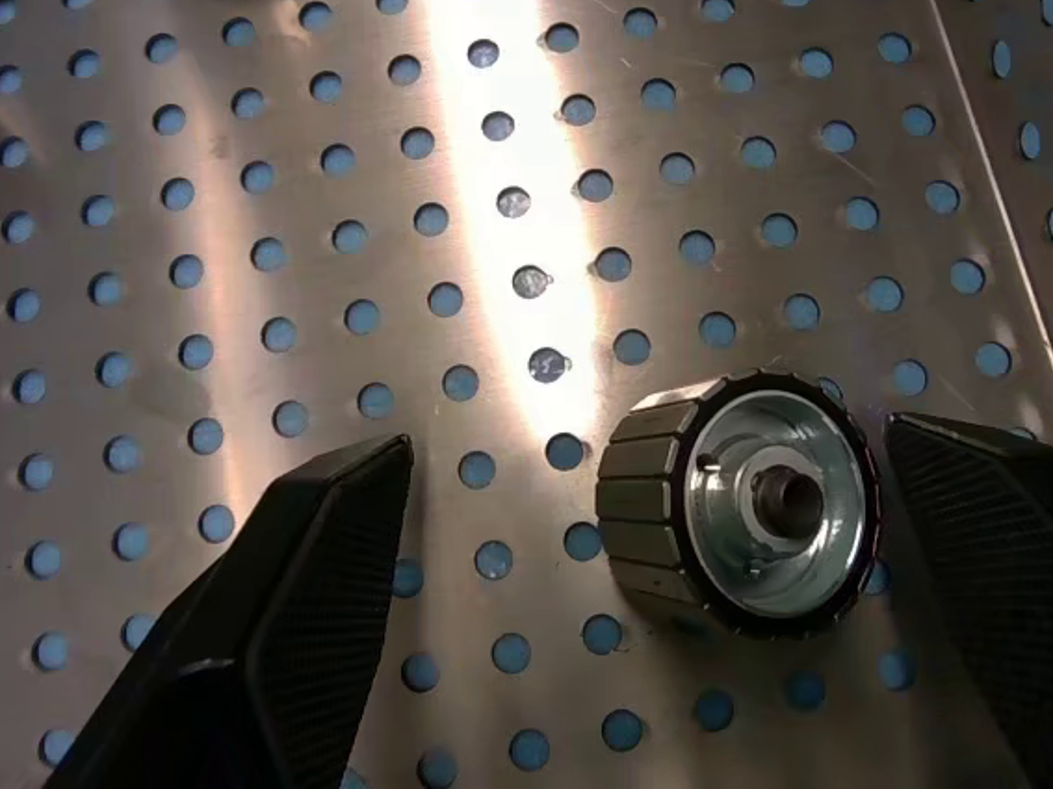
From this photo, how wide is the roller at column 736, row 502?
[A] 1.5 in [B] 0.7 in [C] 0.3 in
A

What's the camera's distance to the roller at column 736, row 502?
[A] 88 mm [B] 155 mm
A

